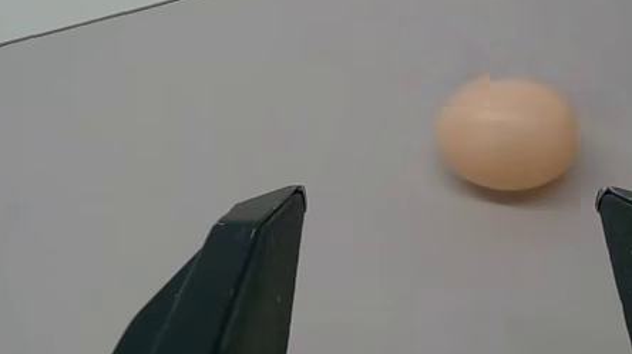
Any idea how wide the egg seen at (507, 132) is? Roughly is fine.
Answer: Approximately 0.05 m
